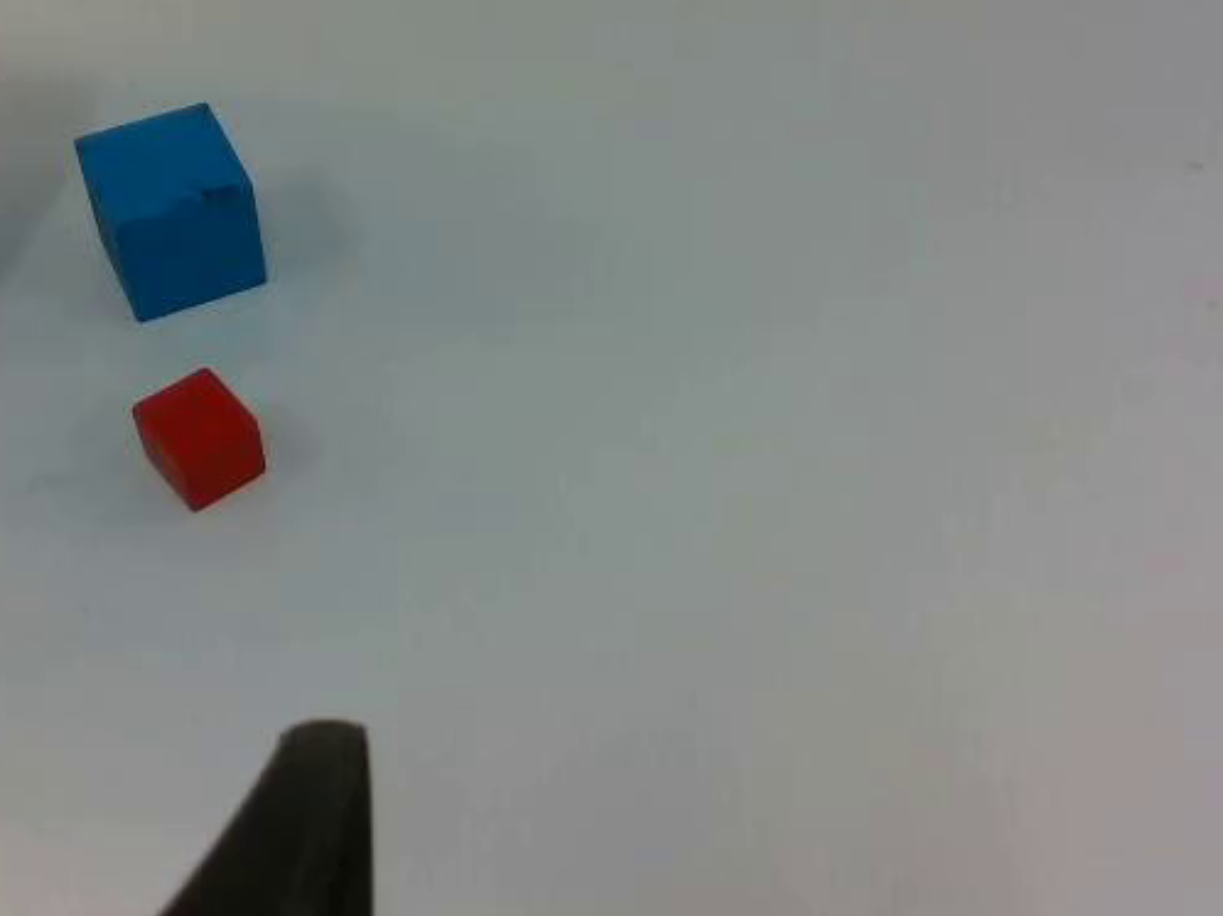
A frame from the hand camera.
(1) I'd like to know the width of the red block seen at (200, 435). [centimeters]
Solution: 3.4 cm
(2) I'd like to know the width of the small blue cube seen at (168, 180). [centimeters]
Solution: 5.2 cm
(3) Report the depth value at the red block seen at (200, 435). [centimeters]
Solution: 46.4 cm
(4) How far does the red block seen at (200, 435) sit from the small blue cube seen at (168, 180)? [centimeters]
Solution: 9.6 cm
